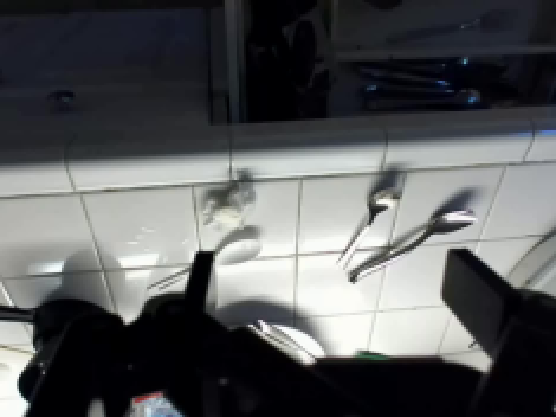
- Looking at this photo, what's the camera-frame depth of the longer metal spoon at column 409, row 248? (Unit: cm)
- 50.5 centimeters.
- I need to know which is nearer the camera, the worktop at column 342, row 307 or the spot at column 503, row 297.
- The spot at column 503, row 297.
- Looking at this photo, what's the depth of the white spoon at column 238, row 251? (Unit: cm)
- 47.5 centimeters.
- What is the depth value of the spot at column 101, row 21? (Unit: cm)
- 92.9 centimeters.
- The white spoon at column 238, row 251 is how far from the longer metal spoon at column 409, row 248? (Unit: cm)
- 20.0 centimeters.
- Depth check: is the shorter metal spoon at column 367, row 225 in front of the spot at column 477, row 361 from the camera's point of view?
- Yes.
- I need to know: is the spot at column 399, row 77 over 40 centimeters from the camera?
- Yes.
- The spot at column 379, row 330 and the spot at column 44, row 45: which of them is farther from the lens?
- The spot at column 44, row 45.
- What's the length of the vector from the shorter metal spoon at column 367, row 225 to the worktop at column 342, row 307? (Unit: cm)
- 14.0 centimeters.
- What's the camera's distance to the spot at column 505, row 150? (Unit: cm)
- 45.5 centimeters.
